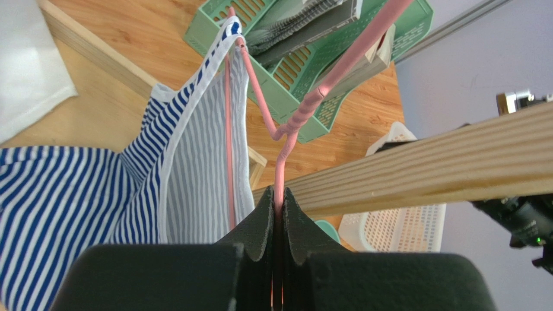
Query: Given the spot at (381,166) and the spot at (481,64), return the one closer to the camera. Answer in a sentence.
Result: Between the spot at (381,166) and the spot at (481,64), the one more in the foreground is the spot at (381,166).
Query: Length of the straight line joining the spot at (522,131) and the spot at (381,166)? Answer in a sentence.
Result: Going straight from the spot at (522,131) to the spot at (381,166) covers 0.087 m.
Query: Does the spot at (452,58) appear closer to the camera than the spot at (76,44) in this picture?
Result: no
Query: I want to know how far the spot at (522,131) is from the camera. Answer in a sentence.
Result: The image puts the spot at (522,131) at a depth of 0.145 m.
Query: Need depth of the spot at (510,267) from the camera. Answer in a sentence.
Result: From where the picture was taken, the spot at (510,267) is about 0.693 m away.
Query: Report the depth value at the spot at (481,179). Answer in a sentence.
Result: The range from the camera to the spot at (481,179) is 0.149 m.
